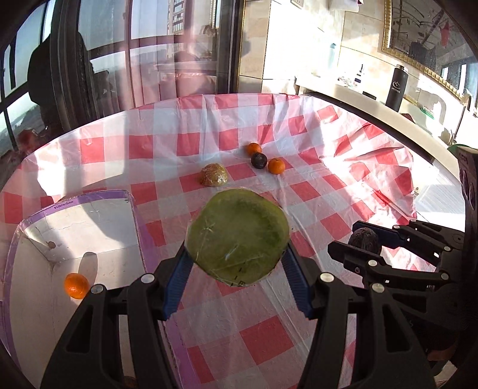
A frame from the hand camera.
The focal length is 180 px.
I'm curious how wide the large green plastic-wrapped fruit is. Reply in plain English. Answer: I'd put it at 5.5 centimeters.
Could you work out the distance between the purple-edged cardboard box at (89, 239) and the large green plastic-wrapped fruit at (237, 236)? Reply in plain English. Answer: Somewhere around 27.4 centimeters.
Tell me the distance between the camera and the large green plastic-wrapped fruit. Reply in plain English. Answer: Looks like 10.3 centimeters.
